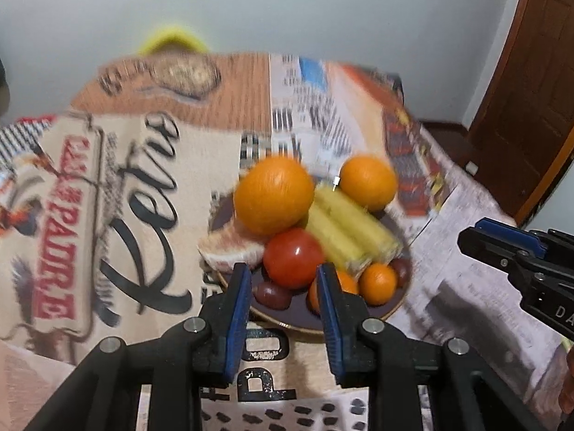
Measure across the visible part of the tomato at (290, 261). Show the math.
Physical size ≈ 4.5 cm
Endpoints: (275, 282), (310, 234)
Apparent size = √((310 − 275)² + (282 − 234)²) = 59 px
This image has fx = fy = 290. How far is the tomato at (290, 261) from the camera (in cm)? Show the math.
Depth = focal length × physical size ÷ apparent size = 290 × 4.5 ÷ 59 = 22.1 cm
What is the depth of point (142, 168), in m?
0.282
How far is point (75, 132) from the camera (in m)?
0.303
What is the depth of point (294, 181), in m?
0.209
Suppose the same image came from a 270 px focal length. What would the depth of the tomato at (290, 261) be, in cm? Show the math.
Depth = focal length × physical size ÷ apparent size = 270 × 4.5 ÷ 59 = 20.6 cm
